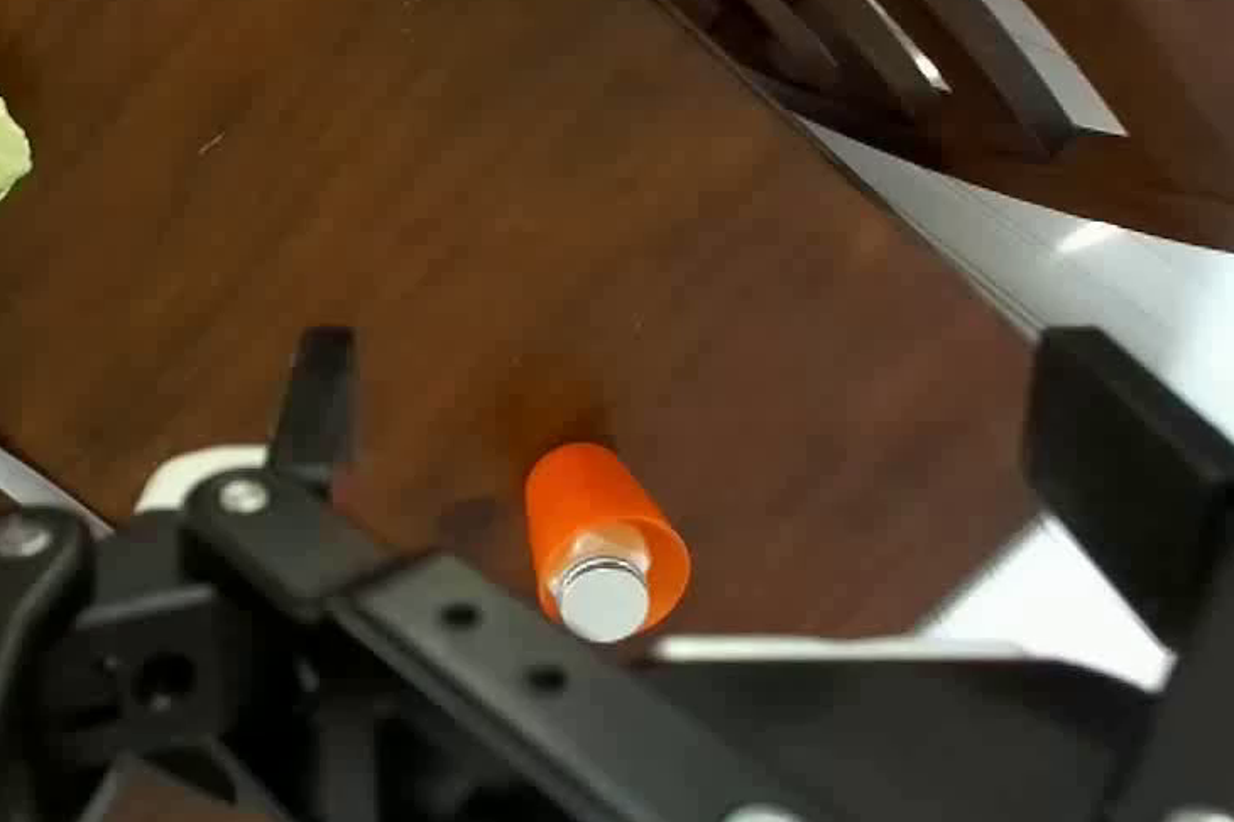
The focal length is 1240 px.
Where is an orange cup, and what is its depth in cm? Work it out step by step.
Location: (609, 550)
Edge pixels: (538, 587), (651, 501)
Apparent size = √((651 - 538)² + (587 - 501)²) = 142 px
Real size ≈ 7.2 cm
Distance = focal length · real size / apparent size = 1240 · 7.2 / 142 = 62.9 cm
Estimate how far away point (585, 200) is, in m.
0.621
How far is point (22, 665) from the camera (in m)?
0.094
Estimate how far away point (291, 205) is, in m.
0.595
